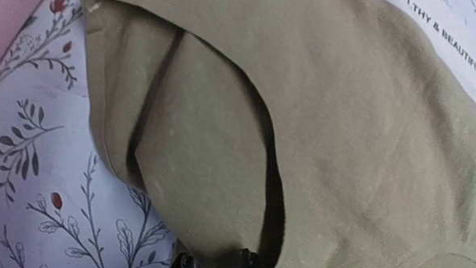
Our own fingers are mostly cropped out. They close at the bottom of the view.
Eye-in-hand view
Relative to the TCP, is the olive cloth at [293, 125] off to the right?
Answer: Yes
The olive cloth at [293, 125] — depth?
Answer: 4.6 inches.
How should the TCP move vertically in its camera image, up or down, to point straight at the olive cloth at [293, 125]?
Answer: I'd say up.
